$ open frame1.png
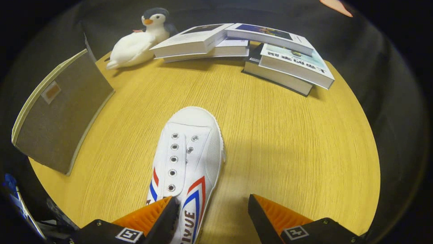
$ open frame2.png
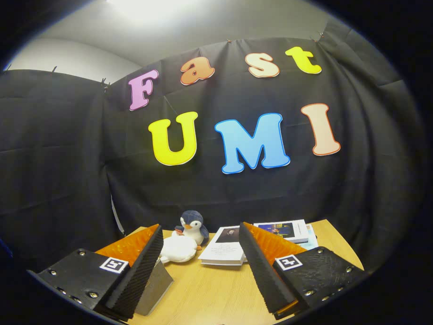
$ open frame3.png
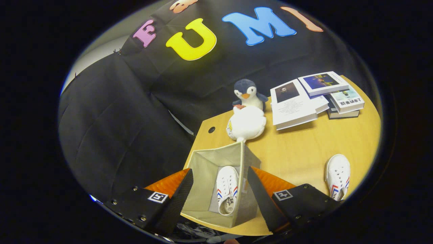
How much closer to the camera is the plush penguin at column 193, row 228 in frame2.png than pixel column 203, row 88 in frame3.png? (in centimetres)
13.5
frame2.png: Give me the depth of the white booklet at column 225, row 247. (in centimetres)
50.7
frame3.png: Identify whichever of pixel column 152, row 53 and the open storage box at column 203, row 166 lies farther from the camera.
pixel column 152, row 53
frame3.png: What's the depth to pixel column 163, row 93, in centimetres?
83.7
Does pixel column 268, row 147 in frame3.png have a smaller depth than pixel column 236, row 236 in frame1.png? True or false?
False.
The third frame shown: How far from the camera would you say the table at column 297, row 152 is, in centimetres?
29.4
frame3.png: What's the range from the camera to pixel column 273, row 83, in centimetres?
59.0
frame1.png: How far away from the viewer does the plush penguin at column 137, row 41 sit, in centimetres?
33.6
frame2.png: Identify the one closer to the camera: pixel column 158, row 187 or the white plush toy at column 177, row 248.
white plush toy at column 177, row 248
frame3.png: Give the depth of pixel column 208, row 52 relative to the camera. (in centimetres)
52.5
